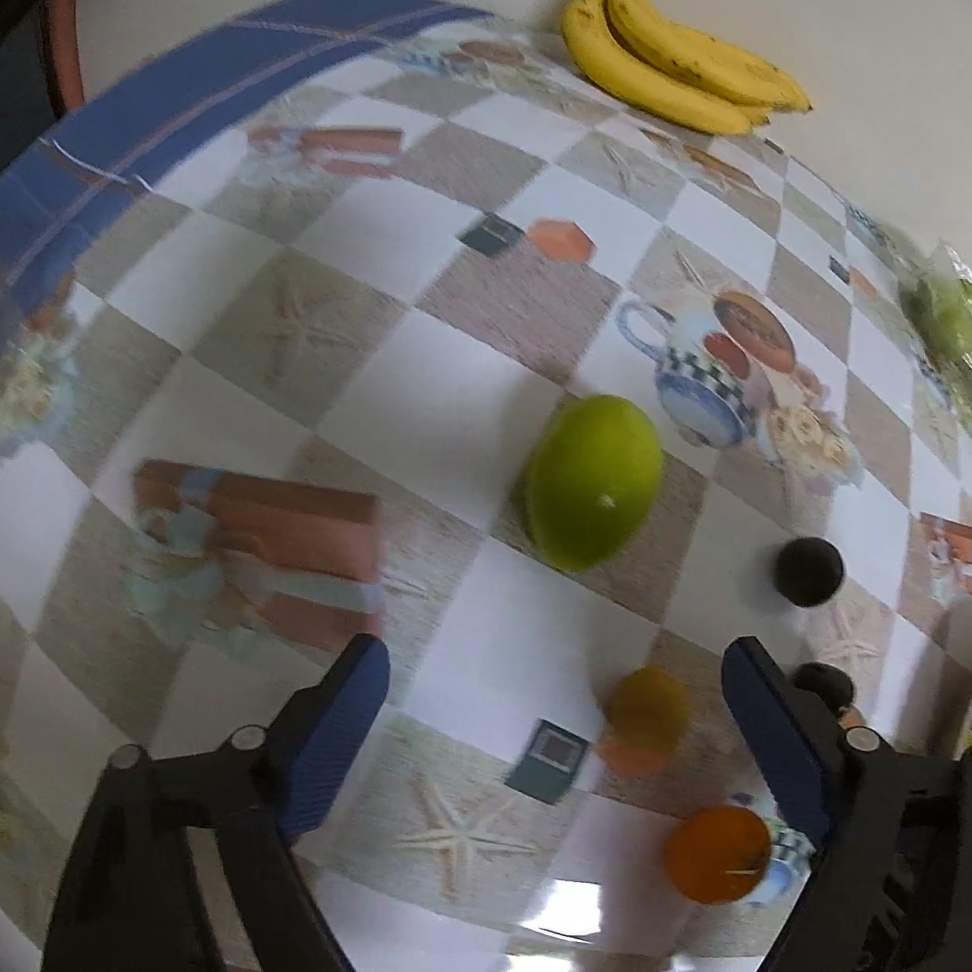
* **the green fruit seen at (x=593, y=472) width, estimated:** 37 millimeters
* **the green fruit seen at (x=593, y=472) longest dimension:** 53 millimeters
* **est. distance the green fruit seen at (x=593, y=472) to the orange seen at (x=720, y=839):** 123 millimeters
